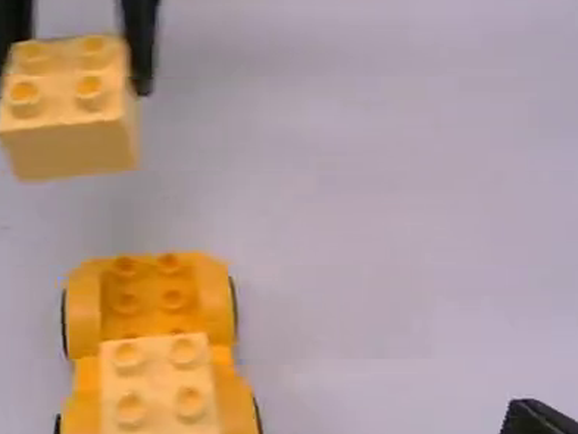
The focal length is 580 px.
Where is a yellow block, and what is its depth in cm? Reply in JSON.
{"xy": [66, 111], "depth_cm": 14.3}
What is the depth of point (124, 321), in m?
0.196
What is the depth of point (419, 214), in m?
0.274
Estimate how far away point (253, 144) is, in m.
0.300
